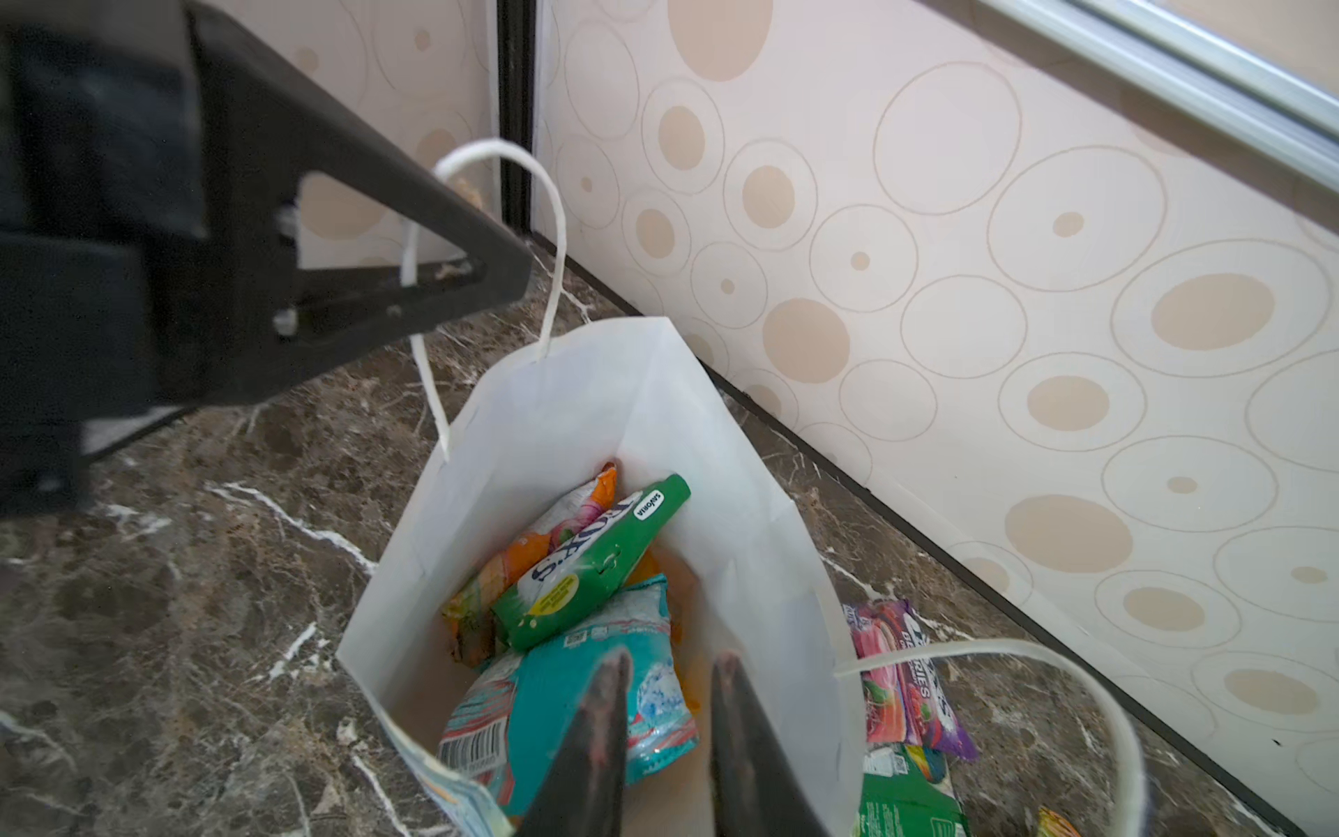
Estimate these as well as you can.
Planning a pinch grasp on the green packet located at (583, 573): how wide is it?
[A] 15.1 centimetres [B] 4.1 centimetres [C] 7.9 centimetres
B
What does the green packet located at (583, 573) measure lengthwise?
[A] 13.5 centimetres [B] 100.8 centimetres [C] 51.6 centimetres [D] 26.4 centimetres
A
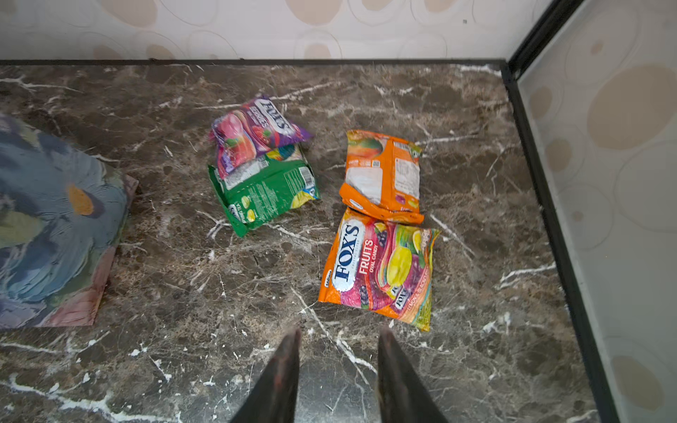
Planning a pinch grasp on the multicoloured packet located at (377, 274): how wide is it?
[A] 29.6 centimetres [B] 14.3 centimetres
B
